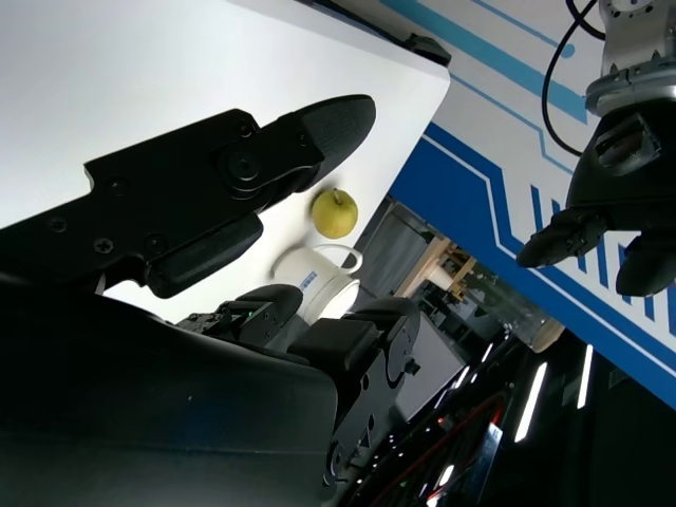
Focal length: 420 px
Before I do anything, I need to know how wide the yellow-green fruit located at (334, 208) is.
Options: 9.6 centimetres | 6.2 centimetres
=> 6.2 centimetres
Estimate how far from the lens the yellow-green fruit located at (334, 208) is.
Options: 7.0 centimetres | 14.0 centimetres | 27.7 centimetres | 54.9 centimetres
=> 54.9 centimetres
